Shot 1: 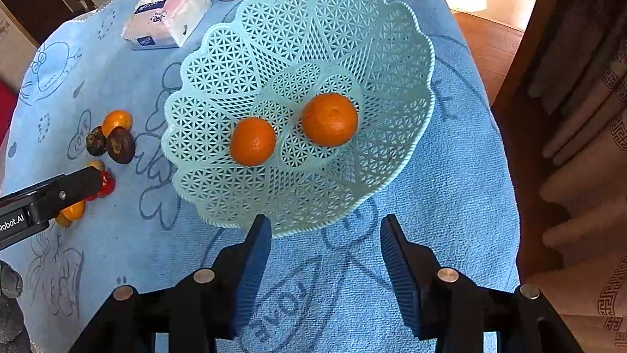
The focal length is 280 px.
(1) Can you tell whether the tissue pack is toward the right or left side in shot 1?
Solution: Left
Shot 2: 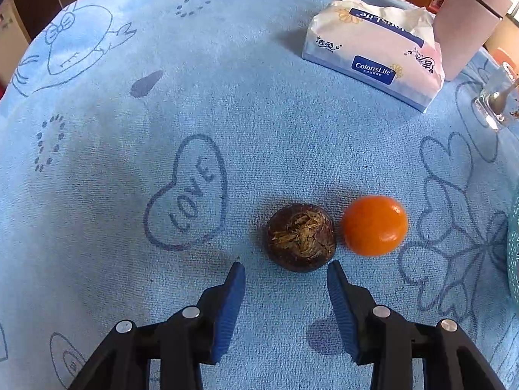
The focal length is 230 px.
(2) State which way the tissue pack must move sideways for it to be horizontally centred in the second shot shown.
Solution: Left
